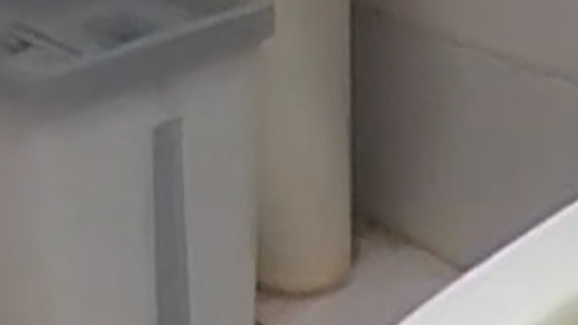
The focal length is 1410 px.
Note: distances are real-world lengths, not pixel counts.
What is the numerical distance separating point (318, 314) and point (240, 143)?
29.3cm

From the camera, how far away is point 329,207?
52.83 inches

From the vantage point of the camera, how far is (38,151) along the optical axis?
3.241ft

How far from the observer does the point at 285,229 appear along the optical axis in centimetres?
130.2

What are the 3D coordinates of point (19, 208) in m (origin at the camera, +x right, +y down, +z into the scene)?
(-0.197, 0.034, 1.046)

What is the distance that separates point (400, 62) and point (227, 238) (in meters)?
0.36

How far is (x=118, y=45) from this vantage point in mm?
986

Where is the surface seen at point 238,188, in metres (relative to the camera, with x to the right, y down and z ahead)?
(-0.042, 0.022, 1.182)

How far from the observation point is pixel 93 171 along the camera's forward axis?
969mm

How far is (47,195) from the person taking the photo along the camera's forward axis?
101.9 centimetres

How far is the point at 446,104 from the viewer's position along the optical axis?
1.46 metres

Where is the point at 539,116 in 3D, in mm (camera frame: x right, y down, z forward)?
(246, -46, 1376)

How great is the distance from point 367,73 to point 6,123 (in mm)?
640

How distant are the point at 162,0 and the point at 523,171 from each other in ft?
1.90

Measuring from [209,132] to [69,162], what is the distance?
0.15 meters

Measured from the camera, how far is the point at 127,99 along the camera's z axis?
968mm

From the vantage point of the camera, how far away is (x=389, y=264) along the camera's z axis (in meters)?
1.39
